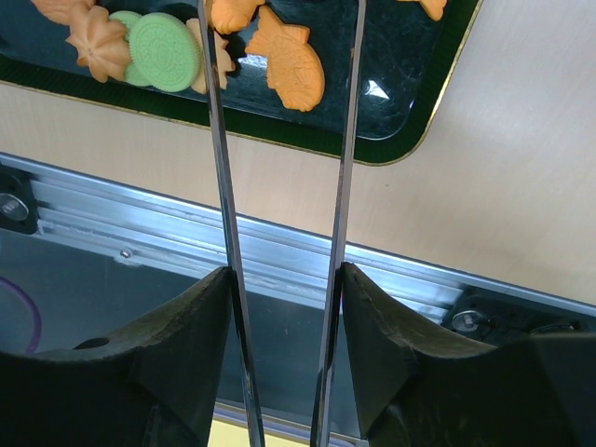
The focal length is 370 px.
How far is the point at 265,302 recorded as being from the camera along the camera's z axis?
381 mm

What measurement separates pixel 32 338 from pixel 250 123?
17.53 inches

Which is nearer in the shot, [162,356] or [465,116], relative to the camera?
[162,356]

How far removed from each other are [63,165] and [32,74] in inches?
3.17

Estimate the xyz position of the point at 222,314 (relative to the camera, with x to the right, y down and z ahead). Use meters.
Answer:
(-0.026, 0.030, 0.125)

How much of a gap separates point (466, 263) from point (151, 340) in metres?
0.303

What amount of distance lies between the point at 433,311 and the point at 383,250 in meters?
0.095

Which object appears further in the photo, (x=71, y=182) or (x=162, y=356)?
(x=71, y=182)

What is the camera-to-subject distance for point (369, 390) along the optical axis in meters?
0.089

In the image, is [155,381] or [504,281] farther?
[504,281]

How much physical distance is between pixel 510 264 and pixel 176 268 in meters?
0.310

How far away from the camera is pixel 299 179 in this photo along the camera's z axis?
0.289 metres

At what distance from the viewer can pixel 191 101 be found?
25.3 cm

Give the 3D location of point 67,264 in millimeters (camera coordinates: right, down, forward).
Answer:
(-243, 39, 382)

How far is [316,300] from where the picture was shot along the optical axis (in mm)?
371

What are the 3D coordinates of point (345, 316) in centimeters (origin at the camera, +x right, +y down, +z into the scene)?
(1.6, 3.2, 13.0)

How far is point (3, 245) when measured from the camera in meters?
0.376

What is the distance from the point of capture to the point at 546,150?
0.252m

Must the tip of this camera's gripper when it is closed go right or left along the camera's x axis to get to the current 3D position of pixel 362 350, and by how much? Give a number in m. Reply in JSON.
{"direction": "right", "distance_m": 0.022}

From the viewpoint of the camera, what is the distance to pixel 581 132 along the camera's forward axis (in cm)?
24.2

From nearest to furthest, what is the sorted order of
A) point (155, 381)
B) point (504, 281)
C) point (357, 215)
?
point (155, 381) → point (357, 215) → point (504, 281)

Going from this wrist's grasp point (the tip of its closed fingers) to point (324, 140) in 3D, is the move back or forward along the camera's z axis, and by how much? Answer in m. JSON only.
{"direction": "forward", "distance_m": 0.104}

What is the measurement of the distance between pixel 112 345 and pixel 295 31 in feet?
0.645

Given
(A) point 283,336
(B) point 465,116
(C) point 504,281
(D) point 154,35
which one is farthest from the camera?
(A) point 283,336

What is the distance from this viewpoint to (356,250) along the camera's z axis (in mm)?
326

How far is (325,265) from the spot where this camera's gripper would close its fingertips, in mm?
196

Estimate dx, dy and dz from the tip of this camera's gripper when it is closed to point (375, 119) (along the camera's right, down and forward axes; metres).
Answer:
(0.057, -0.092, 0.101)
